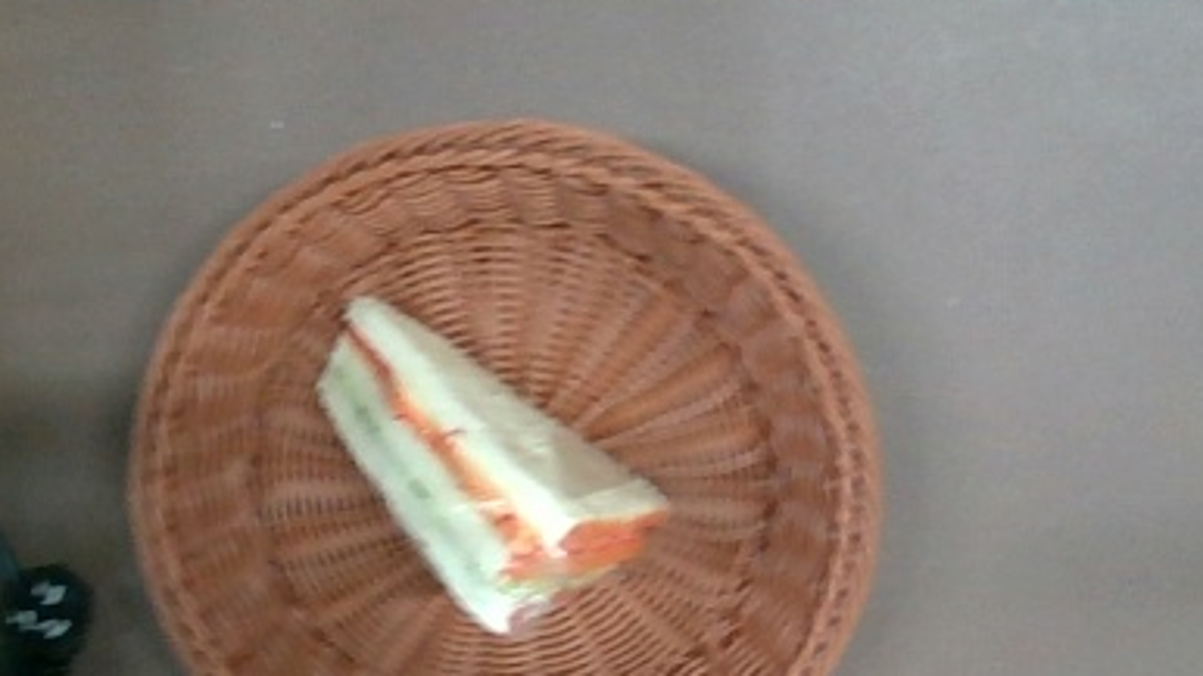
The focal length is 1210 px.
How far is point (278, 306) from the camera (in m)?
0.491
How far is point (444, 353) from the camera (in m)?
0.488
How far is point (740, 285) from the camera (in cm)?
46.8
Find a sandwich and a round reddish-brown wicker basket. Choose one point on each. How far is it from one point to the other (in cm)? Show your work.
Sandwich: at (484, 481), depth ≈ 44.6 cm
Round reddish-brown wicker basket: at (724, 658), depth ≈ 51.4 cm
Difference across the image ≈ 12.1 cm
Depth difference = 51.4 - 44.6 = 6.8 cm
Total distance = √(difference across the image² + depth difference²) = √(12.1² + 6.8²) = 13.9 cm
